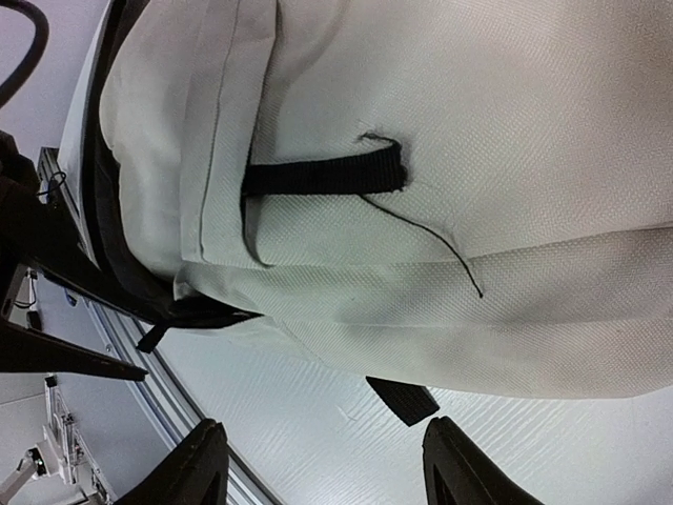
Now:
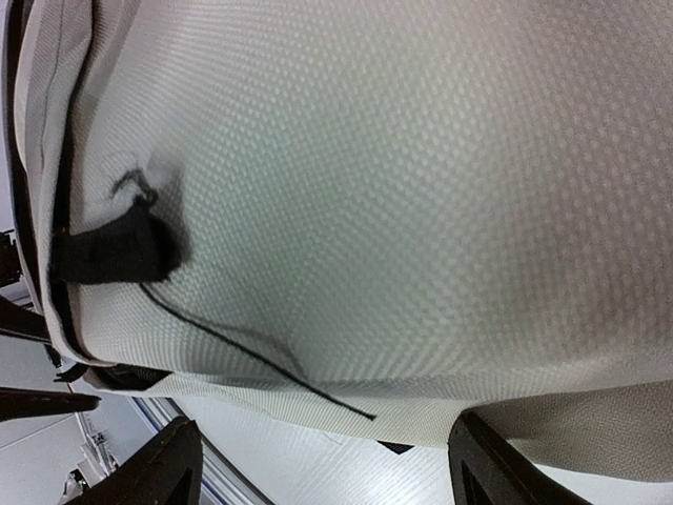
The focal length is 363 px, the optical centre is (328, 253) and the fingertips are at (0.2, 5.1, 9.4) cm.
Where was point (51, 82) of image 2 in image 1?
[227, 57]
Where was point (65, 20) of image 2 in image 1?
[242, 16]
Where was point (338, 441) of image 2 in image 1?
[352, 416]
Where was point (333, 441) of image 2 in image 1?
[347, 416]
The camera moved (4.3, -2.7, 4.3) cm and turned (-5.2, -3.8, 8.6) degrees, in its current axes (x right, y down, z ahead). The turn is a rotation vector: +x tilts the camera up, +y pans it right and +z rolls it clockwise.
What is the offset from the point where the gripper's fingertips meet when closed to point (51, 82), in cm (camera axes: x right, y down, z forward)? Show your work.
In image 1: (227, 57)
Lens distortion: too large to triangulate
Depth by eye ≈ 7.8 cm
Right of the camera ≈ -8.4 cm
Down from the camera ≈ -5.1 cm
Offset = (right, down, depth) - fingertips = (-8.4, -5.1, 7.8) - (0.2, 5.1, 9.4) = (-8.6, -10.2, -1.6) cm
Would closing now pinch that exact spot? no
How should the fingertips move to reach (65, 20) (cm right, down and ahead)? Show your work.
In image 1: (242, 16)
Lens distortion: too large to triangulate
Depth by eye ≈ 7.9 cm
Right of the camera ≈ -8.6 cm
Down from the camera ≈ -7.6 cm
Offset = (right, down, depth) - fingertips = (-8.6, -7.6, 7.9) - (0.2, 5.1, 9.4) = (-8.8, -12.7, -1.5) cm
Would closing now pinch that exact spot? no
